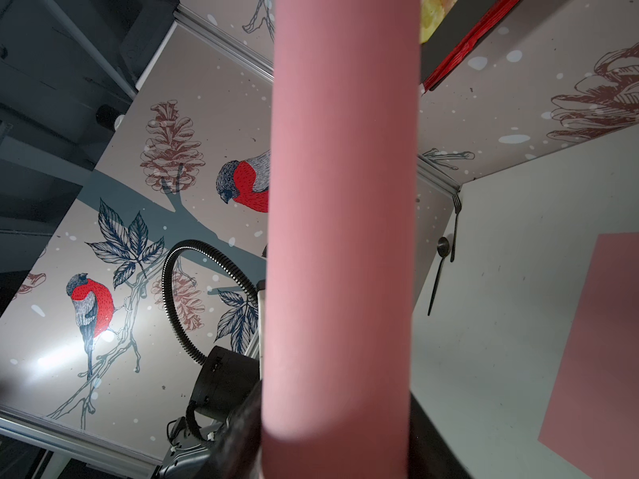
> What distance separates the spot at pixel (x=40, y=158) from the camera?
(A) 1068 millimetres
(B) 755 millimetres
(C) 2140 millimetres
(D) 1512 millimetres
(C)
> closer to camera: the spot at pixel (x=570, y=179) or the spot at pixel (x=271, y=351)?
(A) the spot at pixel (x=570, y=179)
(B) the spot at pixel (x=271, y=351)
(B)
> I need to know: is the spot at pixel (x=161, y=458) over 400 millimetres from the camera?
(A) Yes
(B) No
(A)
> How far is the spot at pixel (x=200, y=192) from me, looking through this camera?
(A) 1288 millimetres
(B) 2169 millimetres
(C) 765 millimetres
(C)
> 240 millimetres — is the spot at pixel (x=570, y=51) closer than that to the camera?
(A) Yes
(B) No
(B)
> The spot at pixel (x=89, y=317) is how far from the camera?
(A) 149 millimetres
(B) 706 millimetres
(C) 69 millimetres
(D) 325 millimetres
(B)
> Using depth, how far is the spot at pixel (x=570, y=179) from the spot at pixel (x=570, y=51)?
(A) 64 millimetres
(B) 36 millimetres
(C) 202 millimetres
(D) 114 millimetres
(C)
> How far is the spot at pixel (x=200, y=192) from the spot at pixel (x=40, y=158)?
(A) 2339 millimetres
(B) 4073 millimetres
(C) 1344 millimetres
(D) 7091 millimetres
(A)
